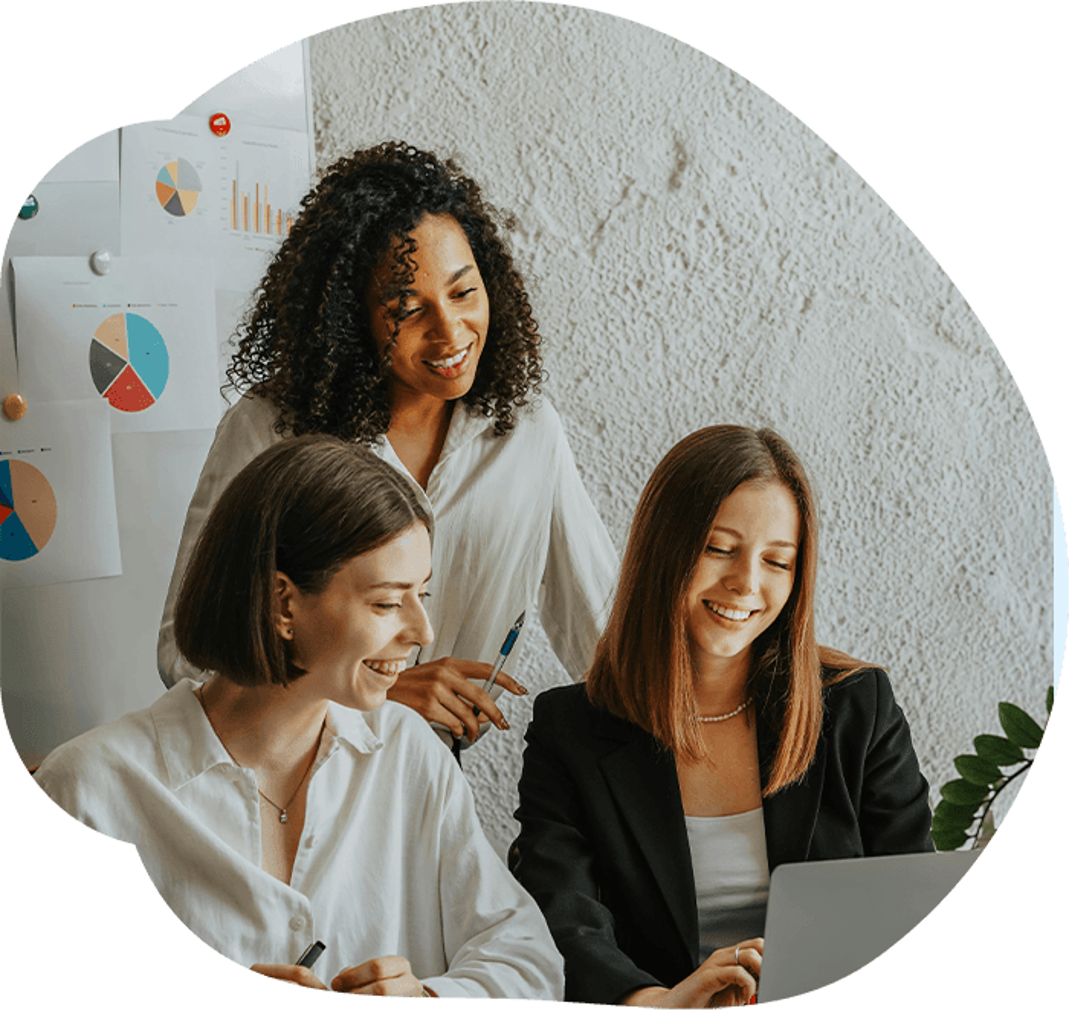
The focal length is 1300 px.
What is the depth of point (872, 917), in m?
1.82
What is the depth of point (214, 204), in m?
1.90
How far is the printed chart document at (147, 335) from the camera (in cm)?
191.0
